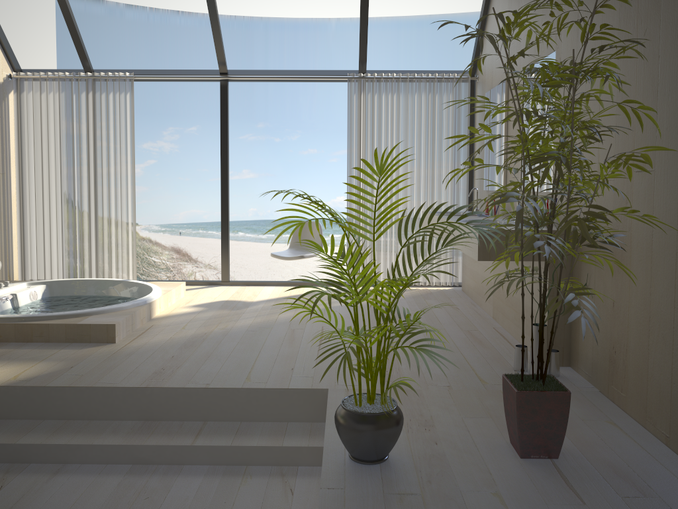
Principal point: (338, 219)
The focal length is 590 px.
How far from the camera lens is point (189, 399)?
116 inches

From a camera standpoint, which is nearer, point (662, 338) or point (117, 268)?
point (662, 338)

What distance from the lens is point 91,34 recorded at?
563 inches

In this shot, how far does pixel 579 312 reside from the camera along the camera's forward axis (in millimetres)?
1943

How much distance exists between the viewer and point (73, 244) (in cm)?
585

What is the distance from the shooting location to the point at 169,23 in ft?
49.9

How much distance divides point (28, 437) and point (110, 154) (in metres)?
3.50

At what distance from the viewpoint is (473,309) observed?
4.85m

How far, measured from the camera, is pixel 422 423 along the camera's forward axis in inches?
99.2

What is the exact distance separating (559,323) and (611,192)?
2.85 feet

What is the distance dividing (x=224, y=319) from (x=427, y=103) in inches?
112

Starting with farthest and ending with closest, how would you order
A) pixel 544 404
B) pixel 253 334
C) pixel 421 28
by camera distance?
pixel 421 28
pixel 253 334
pixel 544 404

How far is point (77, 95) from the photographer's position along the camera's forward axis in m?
5.75

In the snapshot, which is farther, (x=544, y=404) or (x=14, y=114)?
(x=14, y=114)

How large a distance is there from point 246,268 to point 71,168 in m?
10.5

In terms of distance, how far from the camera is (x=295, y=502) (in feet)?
7.78

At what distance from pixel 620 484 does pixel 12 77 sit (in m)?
6.01

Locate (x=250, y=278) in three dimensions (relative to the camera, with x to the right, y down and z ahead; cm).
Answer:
(-244, 164, 1616)

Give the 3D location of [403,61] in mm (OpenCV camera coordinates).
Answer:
(1732, -4218, 15727)

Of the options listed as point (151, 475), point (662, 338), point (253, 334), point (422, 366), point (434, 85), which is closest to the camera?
point (662, 338)

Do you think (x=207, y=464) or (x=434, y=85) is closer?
(x=207, y=464)

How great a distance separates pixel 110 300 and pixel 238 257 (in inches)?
436

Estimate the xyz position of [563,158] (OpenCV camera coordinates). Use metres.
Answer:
(0.73, -0.20, 1.90)
